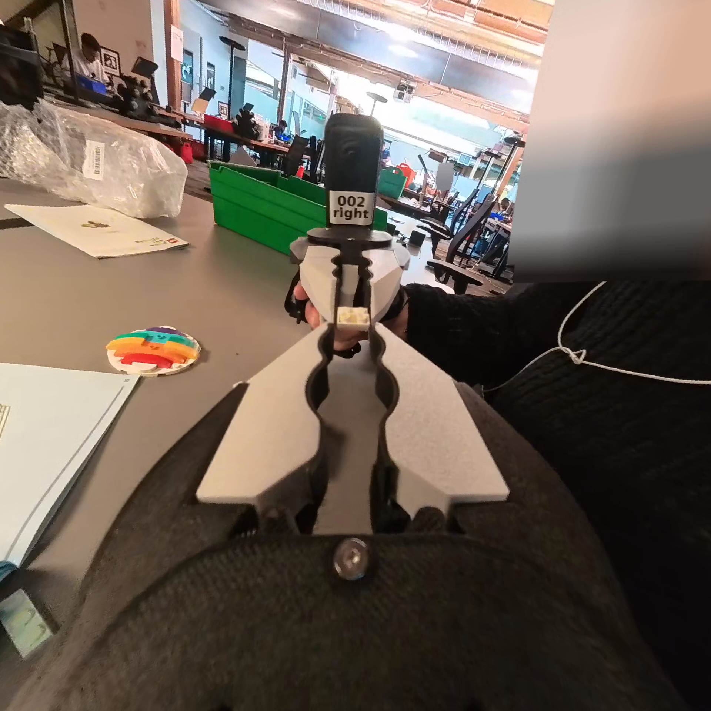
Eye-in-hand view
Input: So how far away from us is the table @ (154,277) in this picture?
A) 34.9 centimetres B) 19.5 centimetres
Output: A
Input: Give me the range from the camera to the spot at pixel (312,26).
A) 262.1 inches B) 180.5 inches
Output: B
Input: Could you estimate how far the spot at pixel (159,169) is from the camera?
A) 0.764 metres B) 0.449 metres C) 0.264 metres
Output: B
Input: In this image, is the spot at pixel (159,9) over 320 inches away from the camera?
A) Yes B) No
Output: B
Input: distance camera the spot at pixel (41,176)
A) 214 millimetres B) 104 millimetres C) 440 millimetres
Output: C
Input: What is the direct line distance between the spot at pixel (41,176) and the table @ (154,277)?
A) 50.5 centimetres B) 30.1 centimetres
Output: B
